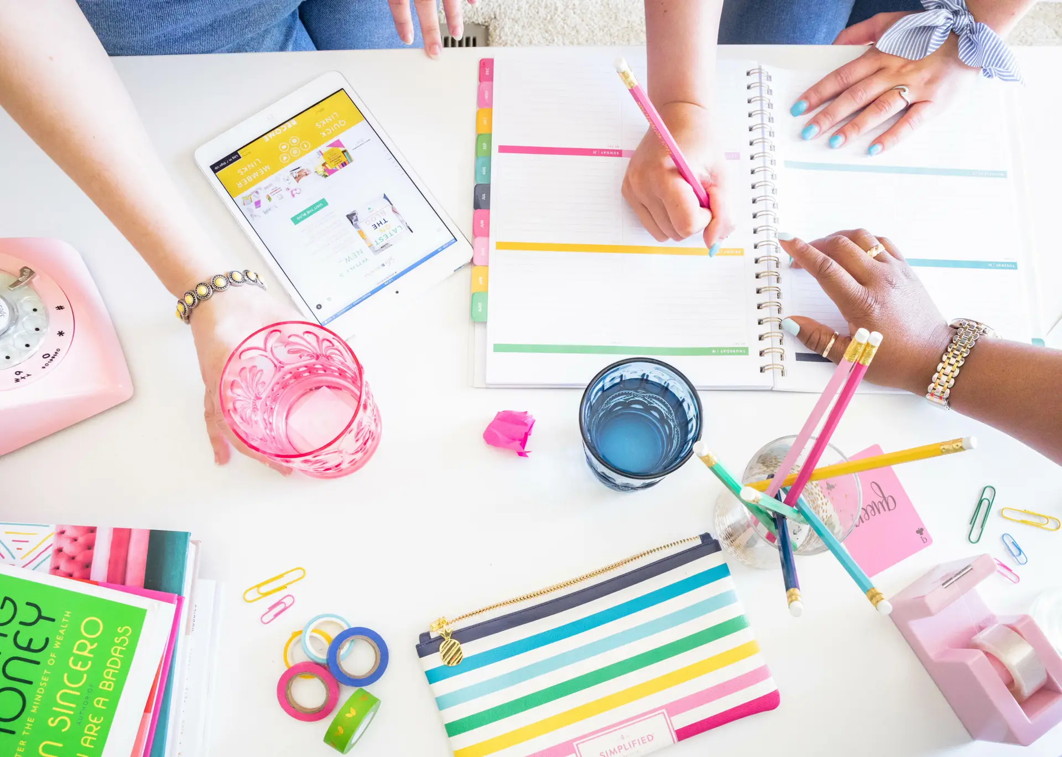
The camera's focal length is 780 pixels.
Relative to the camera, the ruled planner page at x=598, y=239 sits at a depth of 67.3 centimeters.
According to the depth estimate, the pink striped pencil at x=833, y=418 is 45.7 centimeters from the camera.
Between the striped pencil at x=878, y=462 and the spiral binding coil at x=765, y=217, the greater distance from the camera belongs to the spiral binding coil.
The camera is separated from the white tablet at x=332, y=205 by 67.9 centimeters.
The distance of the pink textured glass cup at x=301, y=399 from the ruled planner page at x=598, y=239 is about 28.2 centimeters.
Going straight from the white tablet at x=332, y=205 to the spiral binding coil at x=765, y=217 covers 38.0 centimeters.
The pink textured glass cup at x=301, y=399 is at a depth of 60.4 centimeters.
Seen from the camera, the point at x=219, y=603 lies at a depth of 58.8 centimeters.
